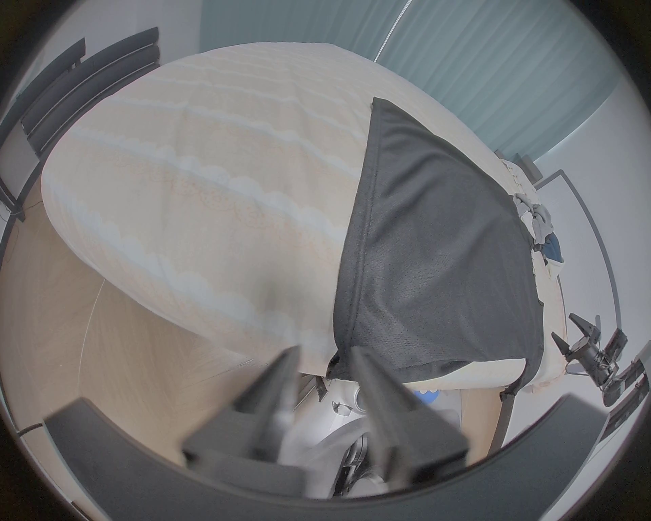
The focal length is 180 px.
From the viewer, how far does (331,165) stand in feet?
0.50

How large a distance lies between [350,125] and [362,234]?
17.2 centimetres

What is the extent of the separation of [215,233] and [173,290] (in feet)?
0.15

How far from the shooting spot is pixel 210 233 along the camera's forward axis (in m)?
0.10

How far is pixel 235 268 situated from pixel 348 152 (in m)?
0.16

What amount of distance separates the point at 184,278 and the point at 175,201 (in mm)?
54

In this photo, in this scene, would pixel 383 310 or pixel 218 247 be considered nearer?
pixel 218 247

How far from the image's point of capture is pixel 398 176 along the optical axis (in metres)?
0.18

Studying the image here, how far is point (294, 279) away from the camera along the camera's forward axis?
0.11m

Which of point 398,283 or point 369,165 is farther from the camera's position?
point 369,165

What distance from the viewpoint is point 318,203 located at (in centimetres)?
13.3

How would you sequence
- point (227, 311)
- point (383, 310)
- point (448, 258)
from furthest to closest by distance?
point (448, 258) → point (383, 310) → point (227, 311)

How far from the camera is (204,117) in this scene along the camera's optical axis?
4.96 inches

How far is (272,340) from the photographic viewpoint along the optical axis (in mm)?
102

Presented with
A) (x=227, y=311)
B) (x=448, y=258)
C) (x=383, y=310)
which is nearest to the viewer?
(x=227, y=311)

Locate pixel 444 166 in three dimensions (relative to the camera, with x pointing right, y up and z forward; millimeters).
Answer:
(203, 159, 239)

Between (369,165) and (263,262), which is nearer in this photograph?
(263,262)

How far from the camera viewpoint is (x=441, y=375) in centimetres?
12.6

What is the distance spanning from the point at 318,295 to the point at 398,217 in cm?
10.7

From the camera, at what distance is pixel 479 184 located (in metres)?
0.29

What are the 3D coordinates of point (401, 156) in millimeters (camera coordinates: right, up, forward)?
(102, 137, 200)

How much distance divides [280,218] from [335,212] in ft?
0.14

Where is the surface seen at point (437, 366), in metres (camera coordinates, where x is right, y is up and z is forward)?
(0.102, -0.095, 0.125)
